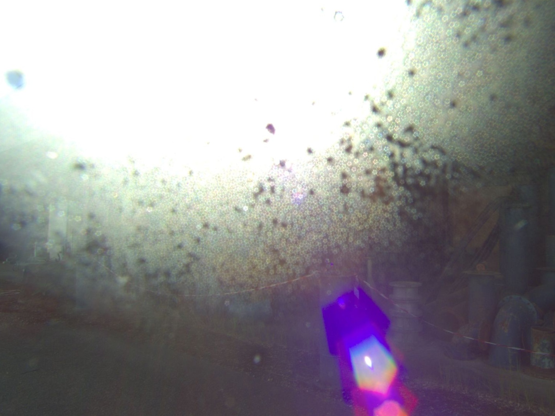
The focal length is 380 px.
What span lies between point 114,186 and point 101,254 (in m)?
4.22

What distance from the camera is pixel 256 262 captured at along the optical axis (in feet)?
24.1

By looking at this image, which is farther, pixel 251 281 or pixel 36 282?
pixel 36 282

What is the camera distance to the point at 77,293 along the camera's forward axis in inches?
291

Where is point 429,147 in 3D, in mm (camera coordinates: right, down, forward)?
(5720, -2192, 13900)

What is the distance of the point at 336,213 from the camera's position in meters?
17.8

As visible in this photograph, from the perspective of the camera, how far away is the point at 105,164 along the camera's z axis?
9336mm

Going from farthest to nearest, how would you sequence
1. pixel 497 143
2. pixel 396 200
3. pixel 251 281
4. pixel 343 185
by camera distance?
pixel 396 200 → pixel 343 185 → pixel 497 143 → pixel 251 281

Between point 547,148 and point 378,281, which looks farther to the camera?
point 547,148

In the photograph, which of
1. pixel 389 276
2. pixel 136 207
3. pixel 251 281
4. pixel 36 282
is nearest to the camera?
pixel 251 281

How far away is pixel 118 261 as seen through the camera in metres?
8.93

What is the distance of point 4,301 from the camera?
8256mm

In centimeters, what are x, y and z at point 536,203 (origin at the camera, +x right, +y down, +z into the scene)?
(441, -8, 609)

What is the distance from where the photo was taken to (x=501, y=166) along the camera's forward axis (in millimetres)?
15254

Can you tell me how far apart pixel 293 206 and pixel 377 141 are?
4.35 meters

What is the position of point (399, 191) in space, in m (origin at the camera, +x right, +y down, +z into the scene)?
(6.26, -0.81, 19.03)

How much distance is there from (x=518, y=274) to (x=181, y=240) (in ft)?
23.3

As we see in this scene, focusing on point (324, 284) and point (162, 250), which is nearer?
point (324, 284)

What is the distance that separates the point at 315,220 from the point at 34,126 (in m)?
11.1

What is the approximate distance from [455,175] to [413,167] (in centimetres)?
223

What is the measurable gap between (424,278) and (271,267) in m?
5.62

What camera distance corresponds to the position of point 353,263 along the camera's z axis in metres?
9.22

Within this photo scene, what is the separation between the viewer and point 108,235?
9335 mm
